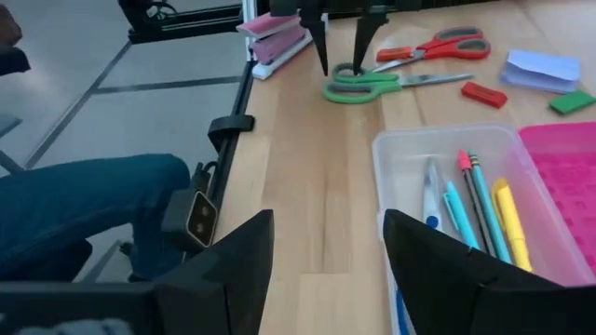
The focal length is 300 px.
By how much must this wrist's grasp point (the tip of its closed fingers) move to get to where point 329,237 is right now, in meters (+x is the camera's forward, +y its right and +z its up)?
(0.175, 0.018, -0.046)

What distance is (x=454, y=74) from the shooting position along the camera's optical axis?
0.394 metres

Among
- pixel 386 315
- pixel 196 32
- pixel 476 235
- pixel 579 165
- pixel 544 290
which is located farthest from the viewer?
pixel 196 32

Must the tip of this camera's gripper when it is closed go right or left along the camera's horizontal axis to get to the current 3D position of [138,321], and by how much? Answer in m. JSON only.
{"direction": "left", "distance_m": 0.030}

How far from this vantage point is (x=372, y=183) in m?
0.313

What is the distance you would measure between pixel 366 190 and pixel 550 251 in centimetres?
15.3

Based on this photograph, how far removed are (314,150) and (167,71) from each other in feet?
6.838

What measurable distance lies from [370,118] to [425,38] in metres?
0.195

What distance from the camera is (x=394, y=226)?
0.096m

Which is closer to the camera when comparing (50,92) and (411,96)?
(411,96)

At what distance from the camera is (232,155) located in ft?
1.213

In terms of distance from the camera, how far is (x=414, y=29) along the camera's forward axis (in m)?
0.482

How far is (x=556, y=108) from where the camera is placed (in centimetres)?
33.3

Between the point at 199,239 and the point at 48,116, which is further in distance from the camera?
the point at 48,116

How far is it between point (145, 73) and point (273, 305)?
228.6 cm

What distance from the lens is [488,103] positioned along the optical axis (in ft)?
1.171

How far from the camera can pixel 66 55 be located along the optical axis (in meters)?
2.493

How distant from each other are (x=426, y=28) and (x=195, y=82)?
174.3cm

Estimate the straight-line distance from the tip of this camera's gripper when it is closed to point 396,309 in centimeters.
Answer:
16.1

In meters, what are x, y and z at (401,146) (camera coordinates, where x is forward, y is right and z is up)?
(0.326, 0.111, 0.025)

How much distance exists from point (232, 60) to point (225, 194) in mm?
1924

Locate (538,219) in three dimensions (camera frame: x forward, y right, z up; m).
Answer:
(0.239, 0.192, -0.040)

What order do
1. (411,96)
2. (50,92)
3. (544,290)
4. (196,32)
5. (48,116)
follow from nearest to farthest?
(544,290) → (411,96) → (196,32) → (48,116) → (50,92)

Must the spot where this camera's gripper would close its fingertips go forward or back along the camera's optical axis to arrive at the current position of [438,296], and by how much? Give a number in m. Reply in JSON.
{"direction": "back", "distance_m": 0.037}

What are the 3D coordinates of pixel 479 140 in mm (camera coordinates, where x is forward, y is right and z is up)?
(299, 179, 29)

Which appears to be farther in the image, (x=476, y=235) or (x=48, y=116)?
(x=48, y=116)

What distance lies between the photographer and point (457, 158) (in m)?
0.312
